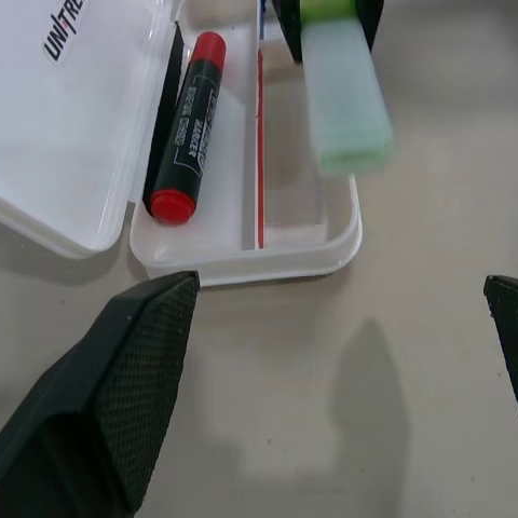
**is the red marker over 3 cm wide
(a) Yes (b) No**
b

**From the camera, how far is the red marker?
(a) 8.8 cm (b) 18.2 cm**
b

